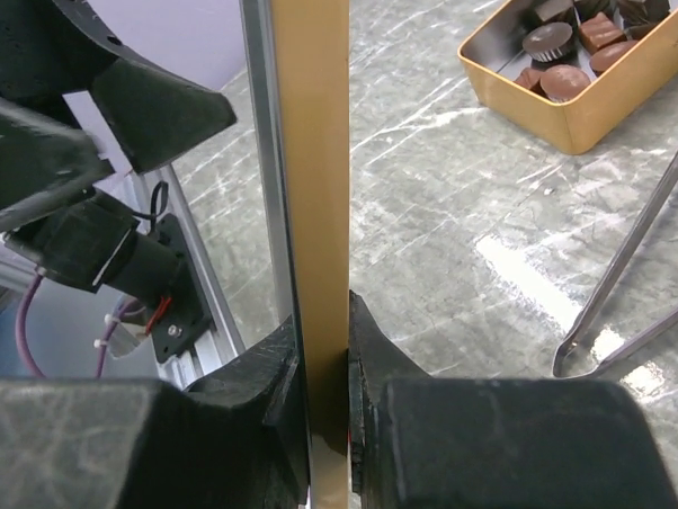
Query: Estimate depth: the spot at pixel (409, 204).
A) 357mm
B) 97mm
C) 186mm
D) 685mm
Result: A) 357mm
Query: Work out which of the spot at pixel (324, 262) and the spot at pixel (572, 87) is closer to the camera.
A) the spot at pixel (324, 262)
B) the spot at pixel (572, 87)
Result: A) the spot at pixel (324, 262)
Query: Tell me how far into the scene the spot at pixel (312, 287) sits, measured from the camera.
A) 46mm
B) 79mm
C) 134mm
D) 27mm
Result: B) 79mm
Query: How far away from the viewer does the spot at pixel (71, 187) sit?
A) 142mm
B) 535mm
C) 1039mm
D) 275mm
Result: A) 142mm
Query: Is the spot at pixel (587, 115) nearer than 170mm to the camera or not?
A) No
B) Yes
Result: A) No
